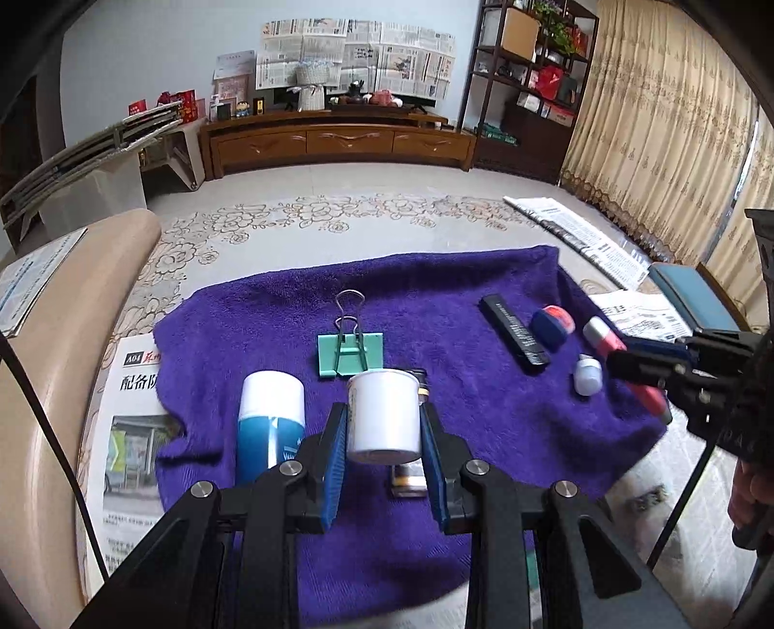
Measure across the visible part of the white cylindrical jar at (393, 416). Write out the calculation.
Real size ≈ 2.5 cm
Edges: (349, 416), (419, 417)
Apparent size = √((419 - 349)² + (417 - 416)²) = 70 px
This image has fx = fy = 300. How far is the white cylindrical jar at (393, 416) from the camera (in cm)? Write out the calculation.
Distance = focal length · real size / apparent size = 300 · 2.5 / 70 = 10.7 cm
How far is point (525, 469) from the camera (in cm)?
15.5
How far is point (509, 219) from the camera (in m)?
0.40
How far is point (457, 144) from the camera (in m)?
1.71
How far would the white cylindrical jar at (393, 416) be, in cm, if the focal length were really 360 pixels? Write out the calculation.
Distance = focal length · real size / apparent size = 360 · 2.5 / 70 = 12.9 cm
